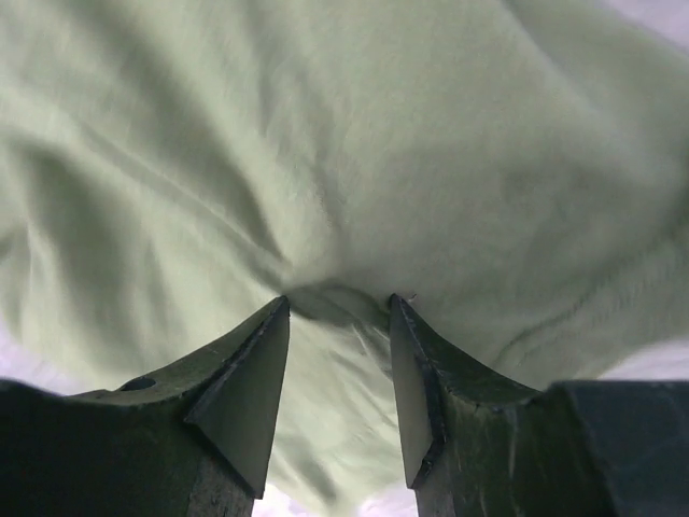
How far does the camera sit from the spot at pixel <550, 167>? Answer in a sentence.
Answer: The distance between the lens and the spot at pixel <550, 167> is 11.3 centimetres.
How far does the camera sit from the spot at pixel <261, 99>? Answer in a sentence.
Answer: The distance between the lens and the spot at pixel <261, 99> is 12.5 centimetres.
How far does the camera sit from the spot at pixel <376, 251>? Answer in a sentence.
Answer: The distance between the lens and the spot at pixel <376, 251> is 13.7 centimetres.
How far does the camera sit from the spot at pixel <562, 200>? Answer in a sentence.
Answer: The distance between the lens and the spot at pixel <562, 200> is 11.7 centimetres.
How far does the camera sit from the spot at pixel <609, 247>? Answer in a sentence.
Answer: The distance between the lens and the spot at pixel <609, 247> is 12.1 centimetres.
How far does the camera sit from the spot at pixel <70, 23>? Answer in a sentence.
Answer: The distance between the lens and the spot at pixel <70, 23> is 13.2 centimetres.
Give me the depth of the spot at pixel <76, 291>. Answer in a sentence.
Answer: The depth at the spot at pixel <76, 291> is 18.7 centimetres.
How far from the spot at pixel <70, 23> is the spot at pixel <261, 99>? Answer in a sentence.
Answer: In the real scene, the spot at pixel <261, 99> and the spot at pixel <70, 23> are separated by 6.8 centimetres, point to point.
